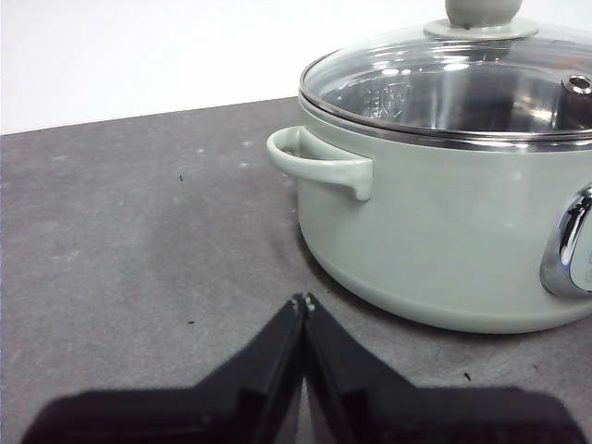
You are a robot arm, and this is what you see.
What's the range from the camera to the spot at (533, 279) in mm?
The depth is 223 millimetres.
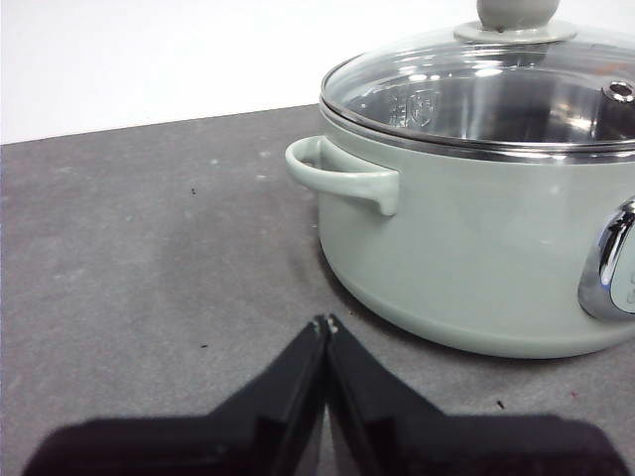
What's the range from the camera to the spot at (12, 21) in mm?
The depth is 625 millimetres.
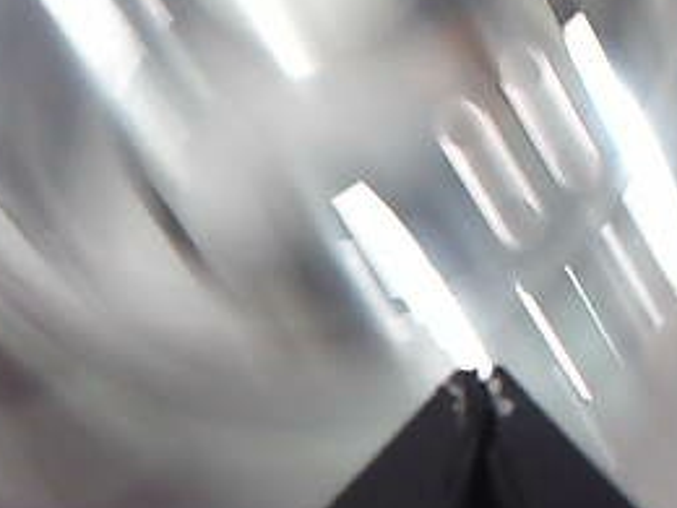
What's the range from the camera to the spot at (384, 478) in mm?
The depth is 104 millimetres.
